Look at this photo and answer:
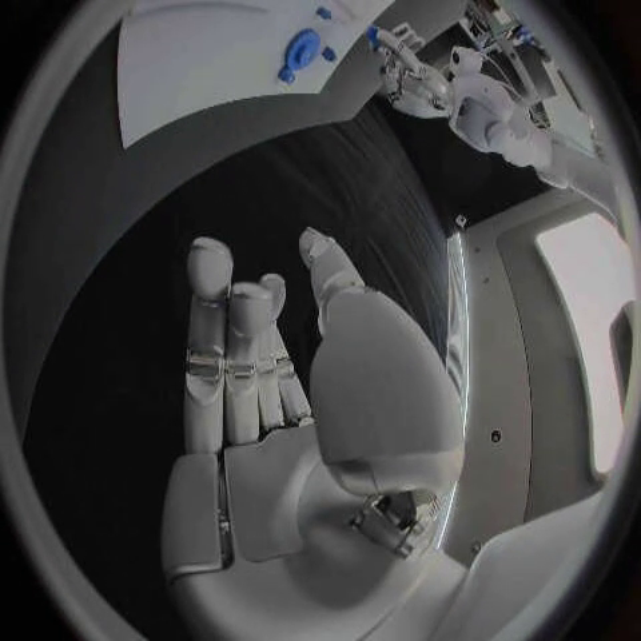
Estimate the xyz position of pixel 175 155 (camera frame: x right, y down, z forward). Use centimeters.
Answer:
(-18.8, -18.0, 16.2)

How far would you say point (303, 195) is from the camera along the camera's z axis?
2.694ft

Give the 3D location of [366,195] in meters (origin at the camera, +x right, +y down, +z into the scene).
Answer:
(0.376, -0.730, 1.166)

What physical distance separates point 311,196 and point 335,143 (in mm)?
596

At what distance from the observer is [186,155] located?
17.9 cm

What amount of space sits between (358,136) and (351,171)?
0.54m

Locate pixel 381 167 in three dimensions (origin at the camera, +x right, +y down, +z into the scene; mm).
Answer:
(636, -1176, 1427)

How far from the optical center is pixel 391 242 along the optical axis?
49.57 inches

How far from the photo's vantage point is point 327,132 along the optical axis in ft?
3.45

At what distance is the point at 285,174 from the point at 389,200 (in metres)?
1.04

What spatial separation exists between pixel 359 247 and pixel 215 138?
921mm

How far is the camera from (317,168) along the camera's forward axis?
912 mm

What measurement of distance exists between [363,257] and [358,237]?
0.10 metres

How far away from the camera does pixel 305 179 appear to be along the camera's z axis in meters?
0.84

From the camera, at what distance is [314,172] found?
2.932 feet

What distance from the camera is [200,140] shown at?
0.594 feet

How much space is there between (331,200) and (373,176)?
2.221 ft

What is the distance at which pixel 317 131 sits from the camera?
98.8 cm
